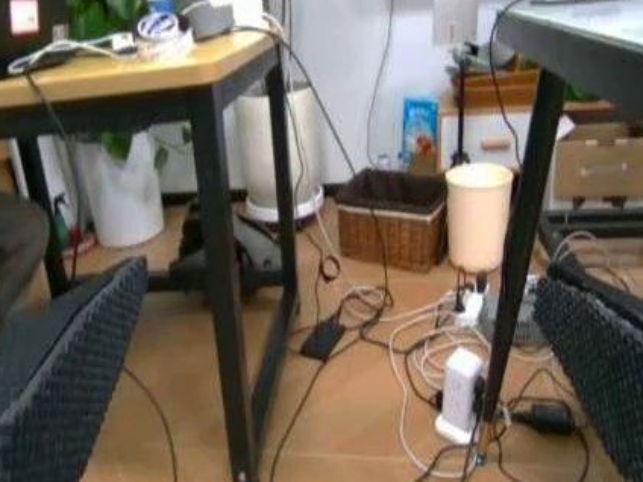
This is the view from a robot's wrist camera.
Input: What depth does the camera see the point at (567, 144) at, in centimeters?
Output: Approx. 197.0 centimeters.
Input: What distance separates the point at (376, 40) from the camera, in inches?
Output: Approx. 97.6 inches.
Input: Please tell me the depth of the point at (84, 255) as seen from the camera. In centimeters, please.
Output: Approx. 229.2 centimeters.
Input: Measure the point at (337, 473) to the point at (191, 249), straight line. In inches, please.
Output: Approx. 35.2 inches.
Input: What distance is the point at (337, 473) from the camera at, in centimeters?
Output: Approx. 114.6 centimeters.
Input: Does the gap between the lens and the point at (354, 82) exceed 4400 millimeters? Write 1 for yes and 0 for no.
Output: 0
